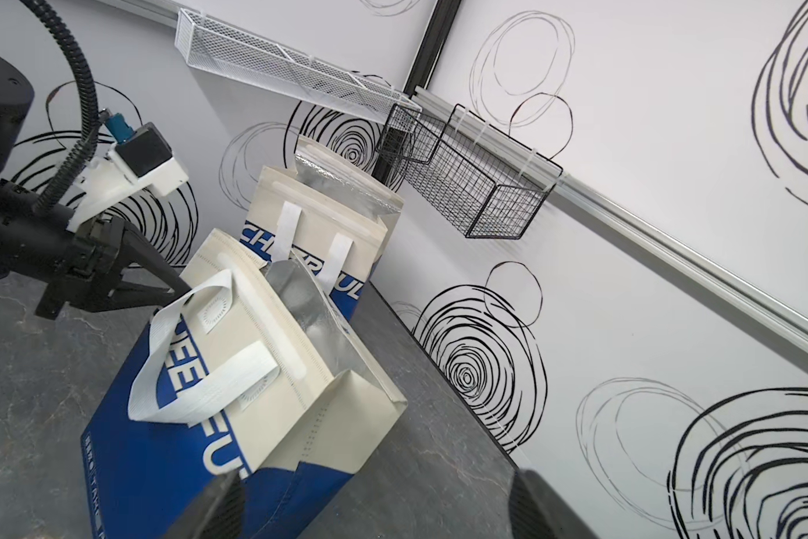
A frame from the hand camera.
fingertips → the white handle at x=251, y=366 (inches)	9.0
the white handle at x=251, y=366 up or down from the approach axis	down
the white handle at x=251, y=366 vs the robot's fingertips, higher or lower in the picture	higher
